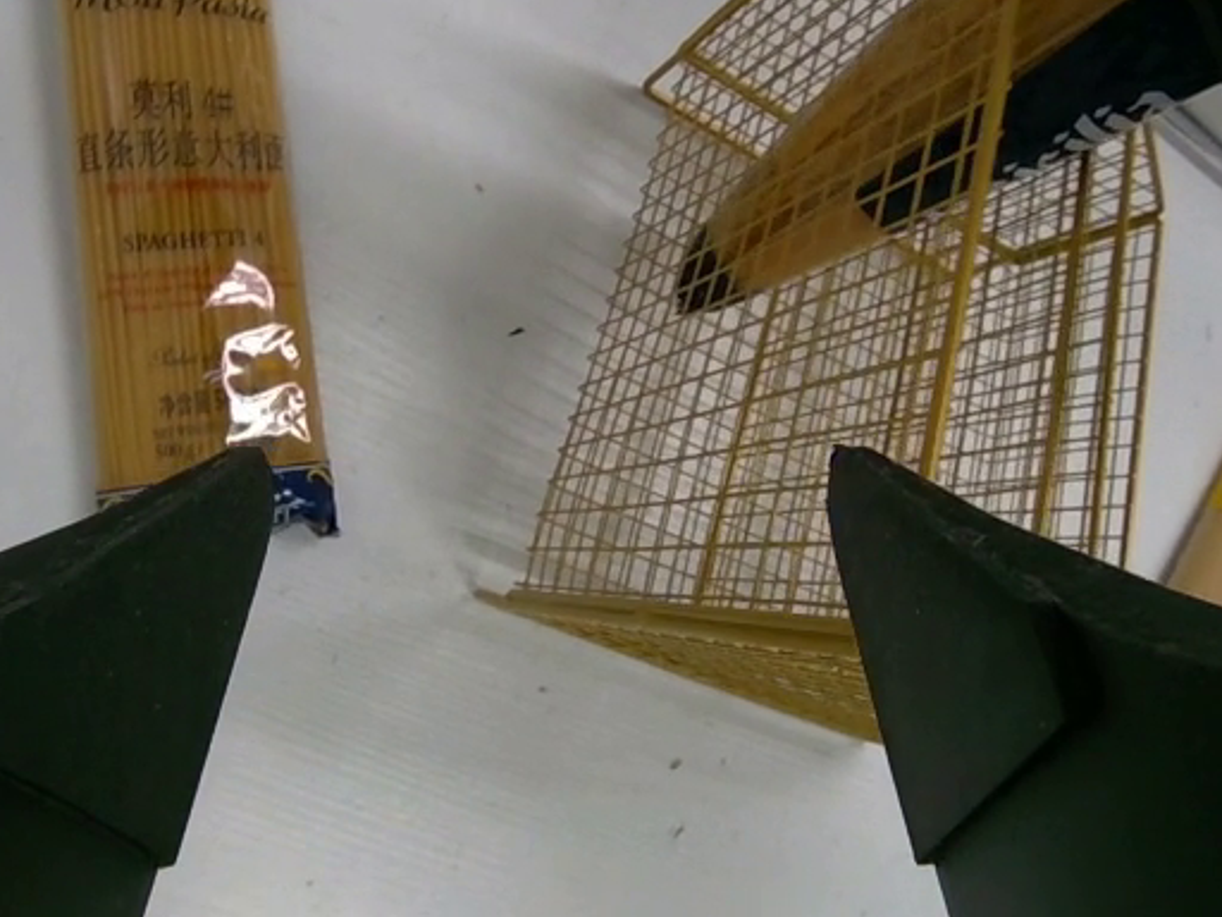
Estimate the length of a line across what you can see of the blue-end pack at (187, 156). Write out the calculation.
Real span ≈ 6.9 cm
Endpoints: (77, 165), (286, 148)
Apparent span = √((286 - 77)² + (165 - 148)²) = 210 px
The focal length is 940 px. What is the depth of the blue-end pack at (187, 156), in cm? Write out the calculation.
Depth = focal length × real span / apparent span = 940 × 6.9 / 210 = 30.9 cm
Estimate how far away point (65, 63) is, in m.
0.318
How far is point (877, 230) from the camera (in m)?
0.280
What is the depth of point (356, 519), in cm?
35.3
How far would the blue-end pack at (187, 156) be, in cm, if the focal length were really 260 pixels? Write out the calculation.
Depth = focal length × real span / apparent span = 260 × 6.9 / 210 = 8.5 cm
